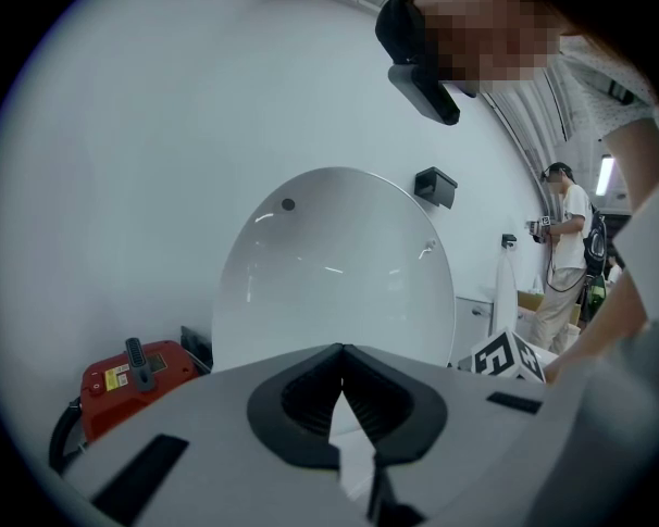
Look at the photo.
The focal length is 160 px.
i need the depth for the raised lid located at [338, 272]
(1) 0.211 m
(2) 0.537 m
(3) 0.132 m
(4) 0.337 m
1

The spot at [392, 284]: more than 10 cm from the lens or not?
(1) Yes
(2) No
1

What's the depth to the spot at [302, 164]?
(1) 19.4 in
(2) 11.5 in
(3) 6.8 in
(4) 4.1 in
1

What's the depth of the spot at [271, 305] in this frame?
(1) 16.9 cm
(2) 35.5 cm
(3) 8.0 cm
1

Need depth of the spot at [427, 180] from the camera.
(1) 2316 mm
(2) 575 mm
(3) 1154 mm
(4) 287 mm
2

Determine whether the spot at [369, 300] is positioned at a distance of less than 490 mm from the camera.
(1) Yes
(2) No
1

